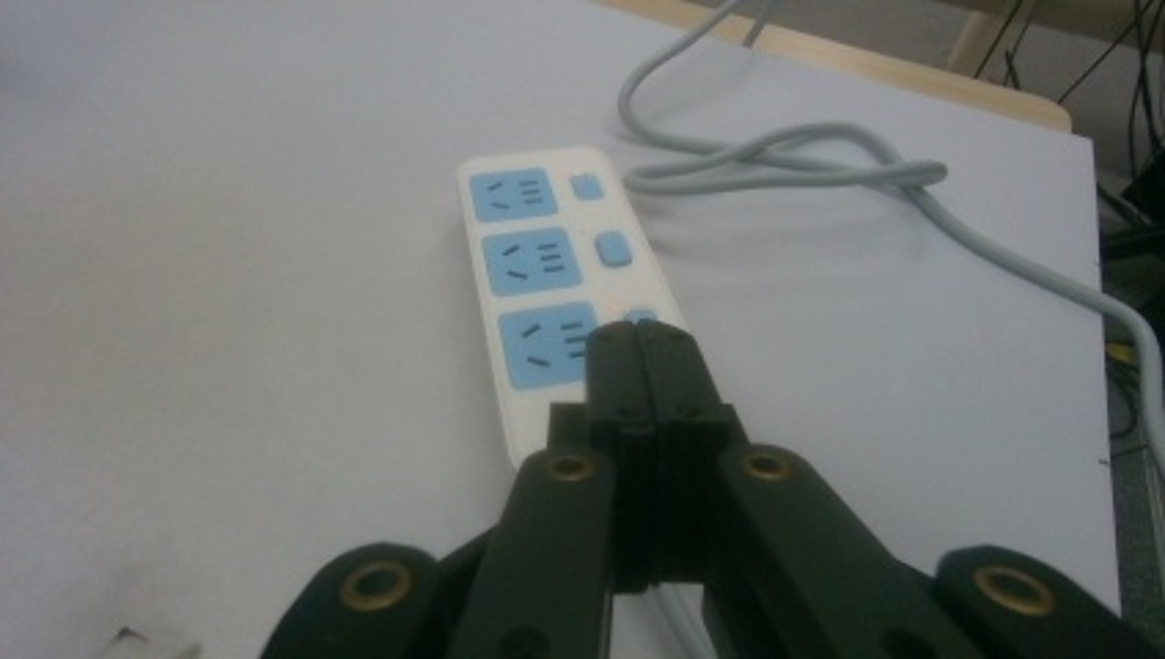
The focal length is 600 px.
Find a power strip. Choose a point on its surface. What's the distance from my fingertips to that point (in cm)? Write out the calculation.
Where the fingertips would meet: pixel (628, 364), depth ≈ 11.2 cm
Power strip: pixel (567, 273), depth ≈ 22.7 cm
Ahead = object depth - fingertip depth = 22.7 - 11.2 = 11.5 cm
Right of the fingertips ≈ -1.4 cm
Down from the fingertips ≈ -2.8 cm
Straight-line distance = √(ahead² + right² + down²) = √(11.5² + (-1.4)² + (-2.8)²) = 11.9 cm
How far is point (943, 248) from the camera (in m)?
0.292
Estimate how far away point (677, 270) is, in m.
0.273
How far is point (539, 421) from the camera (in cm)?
18.5
